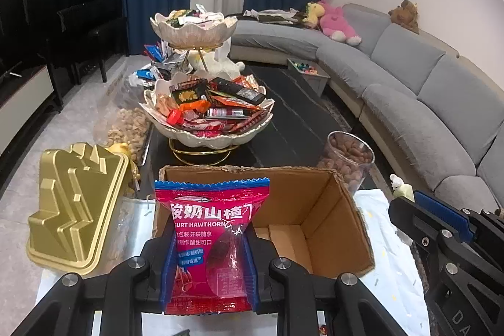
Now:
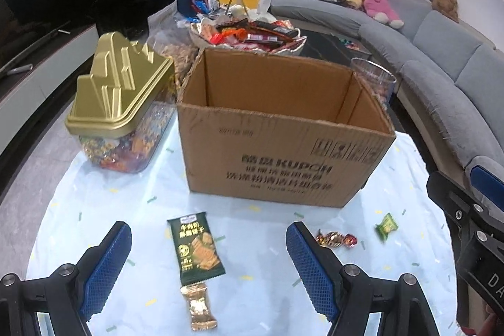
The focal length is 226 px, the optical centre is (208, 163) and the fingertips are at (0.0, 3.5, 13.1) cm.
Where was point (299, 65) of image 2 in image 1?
[275, 175]
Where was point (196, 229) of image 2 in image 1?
out of view
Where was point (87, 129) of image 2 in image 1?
[52, 267]
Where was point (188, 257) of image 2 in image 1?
out of view
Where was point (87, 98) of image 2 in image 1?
[44, 241]
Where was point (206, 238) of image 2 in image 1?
out of view
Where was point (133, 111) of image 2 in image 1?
[97, 251]
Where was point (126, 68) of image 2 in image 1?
[78, 197]
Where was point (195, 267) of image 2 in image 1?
out of view
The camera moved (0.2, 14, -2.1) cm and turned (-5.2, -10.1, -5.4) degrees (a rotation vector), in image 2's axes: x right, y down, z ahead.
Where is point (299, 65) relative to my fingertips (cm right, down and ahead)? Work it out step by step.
Match in image 1: (275, 175)
Lens distortion: too large to triangulate
Depth ≈ 27.9 cm
Right of the camera ≈ 12.8 cm
Down from the camera ≈ -13.9 cm
From the fingertips = (right, down, depth) - fingertips = (12.8, -13.9, 27.9) - (0.0, 3.5, 13.1) = (12.8, -17.4, 14.8) cm
Between the fingers? no
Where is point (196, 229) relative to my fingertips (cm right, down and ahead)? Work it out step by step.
Match in image 1: out of view, so can't triangulate
Depth ≈ 27.0 cm
Right of the camera ≈ -1.6 cm
Down from the camera ≈ 8.1 cm
From the fingertips = (right, down, depth) - fingertips = (-1.6, 8.1, 27.0) - (0.0, 3.5, 13.1) = (-1.6, 4.6, 13.9) cm
Between the fingers? no
